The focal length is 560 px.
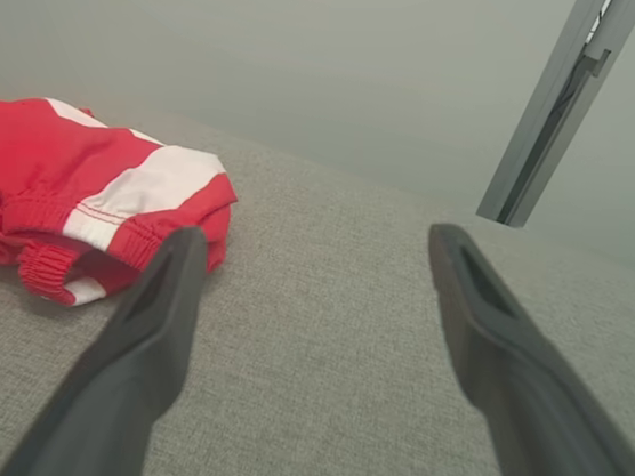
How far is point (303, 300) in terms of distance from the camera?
1.011 ft

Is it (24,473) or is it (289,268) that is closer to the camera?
(24,473)

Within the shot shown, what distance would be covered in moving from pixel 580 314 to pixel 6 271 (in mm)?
344

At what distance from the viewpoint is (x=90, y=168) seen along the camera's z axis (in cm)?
27.7

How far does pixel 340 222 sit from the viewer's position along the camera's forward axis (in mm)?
398

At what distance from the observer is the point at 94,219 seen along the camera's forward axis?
249 mm

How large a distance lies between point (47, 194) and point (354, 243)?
192 mm

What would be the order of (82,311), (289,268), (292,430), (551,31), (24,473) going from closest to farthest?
(24,473), (292,430), (82,311), (289,268), (551,31)

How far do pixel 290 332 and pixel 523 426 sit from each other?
0.222 metres

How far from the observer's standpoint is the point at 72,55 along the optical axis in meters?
0.811

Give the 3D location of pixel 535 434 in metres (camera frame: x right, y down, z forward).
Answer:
(0.025, 0.023, 0.066)

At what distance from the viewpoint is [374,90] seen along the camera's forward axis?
0.735 m

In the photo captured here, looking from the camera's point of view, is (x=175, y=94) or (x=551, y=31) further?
(x=175, y=94)

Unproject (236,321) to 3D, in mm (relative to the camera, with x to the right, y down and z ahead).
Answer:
(-39, 41, 282)

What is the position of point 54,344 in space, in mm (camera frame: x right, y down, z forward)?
(-113, 46, 245)

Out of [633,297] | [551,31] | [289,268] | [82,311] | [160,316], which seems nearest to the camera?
[160,316]

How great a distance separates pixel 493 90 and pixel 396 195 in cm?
31.6

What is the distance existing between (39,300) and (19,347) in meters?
0.029

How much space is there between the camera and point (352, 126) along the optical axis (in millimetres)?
765

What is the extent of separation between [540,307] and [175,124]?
0.331 m

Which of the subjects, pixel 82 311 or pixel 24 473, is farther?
pixel 82 311

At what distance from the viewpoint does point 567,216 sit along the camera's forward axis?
77.0cm

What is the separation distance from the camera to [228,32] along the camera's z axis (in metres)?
0.742
